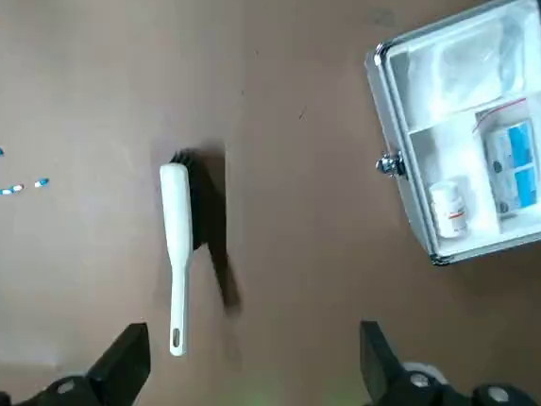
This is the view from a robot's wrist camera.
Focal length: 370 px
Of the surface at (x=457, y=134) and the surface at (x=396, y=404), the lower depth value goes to the surface at (x=396, y=404).
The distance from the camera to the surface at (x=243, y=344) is 0.616m.
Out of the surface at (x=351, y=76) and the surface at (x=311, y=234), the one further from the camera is the surface at (x=311, y=234).
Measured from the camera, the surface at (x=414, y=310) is 0.557m away.
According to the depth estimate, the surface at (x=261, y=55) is 0.476m from the camera.
